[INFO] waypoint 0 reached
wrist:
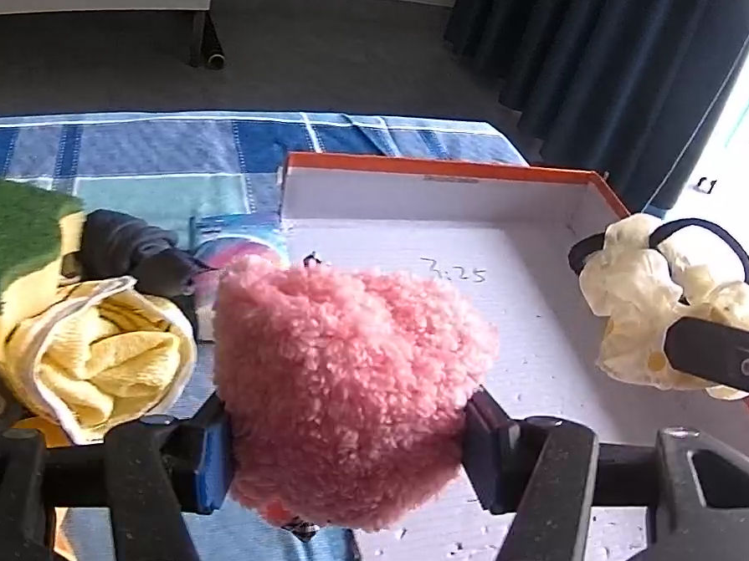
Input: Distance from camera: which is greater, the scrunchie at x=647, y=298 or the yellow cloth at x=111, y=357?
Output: the yellow cloth
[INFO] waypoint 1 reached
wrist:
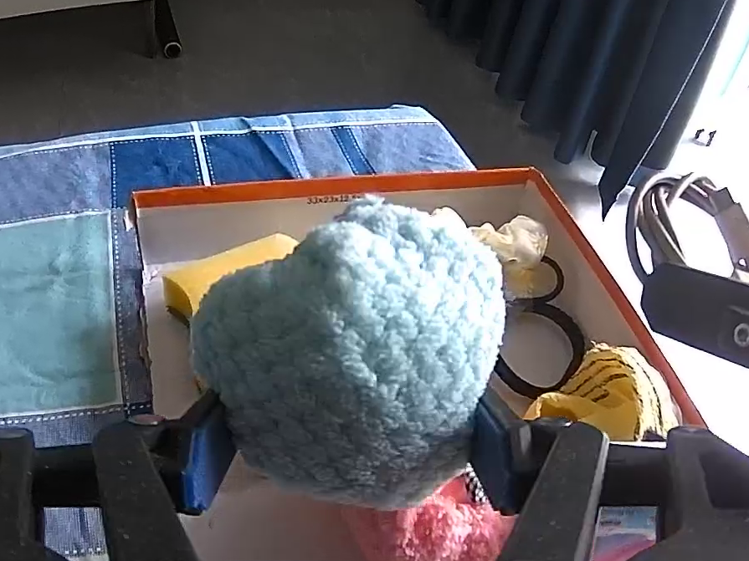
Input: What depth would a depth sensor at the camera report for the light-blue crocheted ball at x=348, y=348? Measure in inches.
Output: 4.2 inches
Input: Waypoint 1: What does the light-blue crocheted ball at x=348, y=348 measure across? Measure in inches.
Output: 2.3 inches
